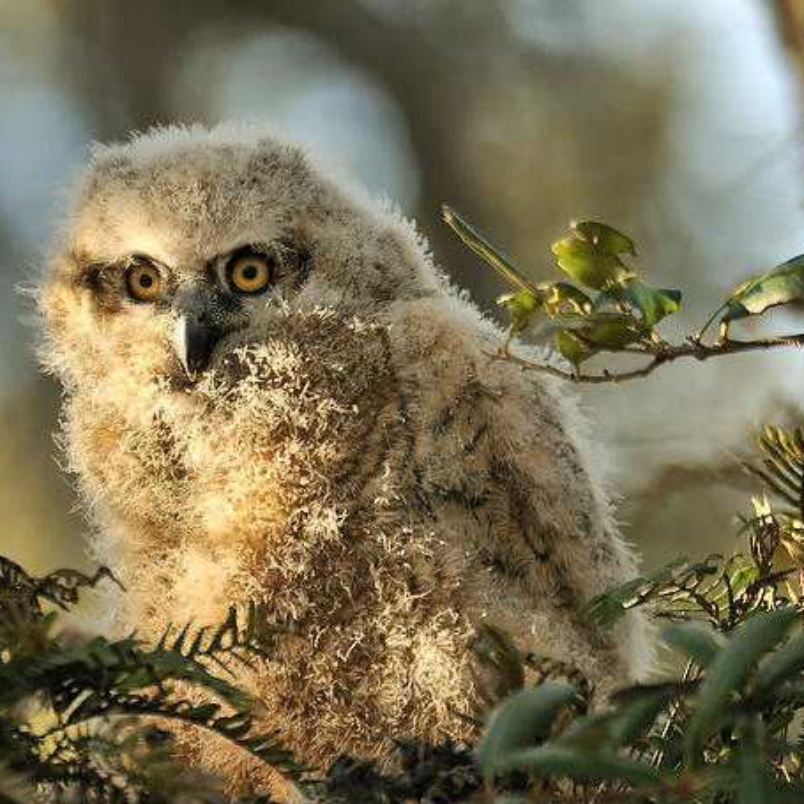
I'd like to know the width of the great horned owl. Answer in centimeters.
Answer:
Around 18 cm.
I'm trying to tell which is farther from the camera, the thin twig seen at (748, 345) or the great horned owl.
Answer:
The great horned owl.
